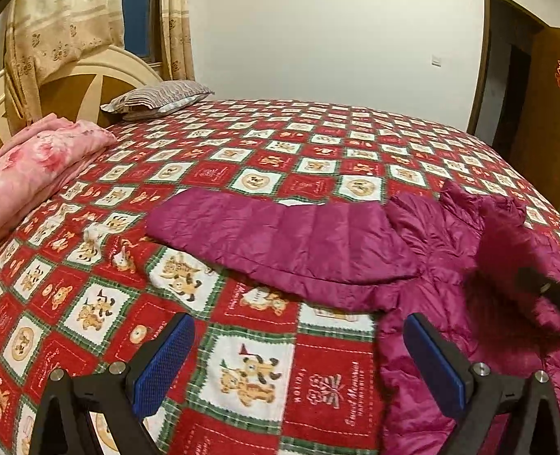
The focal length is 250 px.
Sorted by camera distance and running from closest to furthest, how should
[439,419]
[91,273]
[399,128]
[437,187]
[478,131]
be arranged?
[439,419] → [91,273] → [437,187] → [399,128] → [478,131]

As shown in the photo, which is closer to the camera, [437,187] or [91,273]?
[91,273]

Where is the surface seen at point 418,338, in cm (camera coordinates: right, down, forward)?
(5.7, 4.6, 8.5)

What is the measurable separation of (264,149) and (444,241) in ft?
1.488

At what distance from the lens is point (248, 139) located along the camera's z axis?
2.170 ft

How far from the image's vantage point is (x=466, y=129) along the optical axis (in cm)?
175.7

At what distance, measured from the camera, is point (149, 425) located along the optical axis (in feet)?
0.443

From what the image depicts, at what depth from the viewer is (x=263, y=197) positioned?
0.425 m

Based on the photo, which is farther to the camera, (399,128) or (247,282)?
(399,128)

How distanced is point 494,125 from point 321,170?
4099mm

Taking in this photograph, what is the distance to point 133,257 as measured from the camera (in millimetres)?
273

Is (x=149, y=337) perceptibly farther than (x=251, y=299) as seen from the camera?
No

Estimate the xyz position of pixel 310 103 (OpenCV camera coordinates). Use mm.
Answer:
(148, -639, 1181)

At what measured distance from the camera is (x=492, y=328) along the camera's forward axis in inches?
7.00

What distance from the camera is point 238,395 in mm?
170

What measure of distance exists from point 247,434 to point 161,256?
0.717 ft

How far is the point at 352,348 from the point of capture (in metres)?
0.204

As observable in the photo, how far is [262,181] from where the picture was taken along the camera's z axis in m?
0.466

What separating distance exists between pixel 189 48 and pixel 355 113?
136.4 centimetres

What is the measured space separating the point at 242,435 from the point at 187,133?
2.648 ft

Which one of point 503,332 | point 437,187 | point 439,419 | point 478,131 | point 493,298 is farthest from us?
point 478,131

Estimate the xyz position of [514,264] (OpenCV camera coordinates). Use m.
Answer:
(0.228, 0.033, 0.164)

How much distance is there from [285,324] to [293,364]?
43 mm
